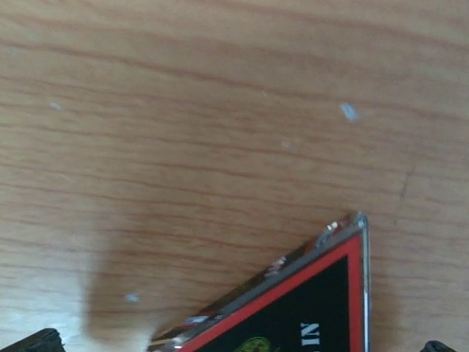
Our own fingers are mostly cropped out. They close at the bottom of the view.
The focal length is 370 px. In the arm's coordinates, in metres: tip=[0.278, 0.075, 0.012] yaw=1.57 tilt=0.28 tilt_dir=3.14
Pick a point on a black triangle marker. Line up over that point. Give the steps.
Black triangle marker: pixel (280, 347)
Spot straight below the gripper: (244, 350)
Gap right in the picture: about 0.009 m
Gap up in the picture: about 0.001 m
Picture right, in the arm's axes = (cos(yaw), sin(yaw)) = (cos(1.57), sin(1.57)) = (0.001, 1.000)
Picture up, in the arm's axes = (-sin(yaw), cos(yaw)) = (-1.000, 0.001)
Move = gap right * picture right + gap up * picture up = 0.009 * (0.001, 1.000) + 0.001 * (-1.000, 0.001) = (-0.001, 0.009) m
New position = tip + move = (0.278, 0.075) + (-0.001, 0.009) = (0.277, 0.084) m
Distance to move = sqrt((-0.001)^2 + 0.009^2) = 0.009 m
Lined up before the move (within 0.02 m)? 0.009 < 0.02, so yes
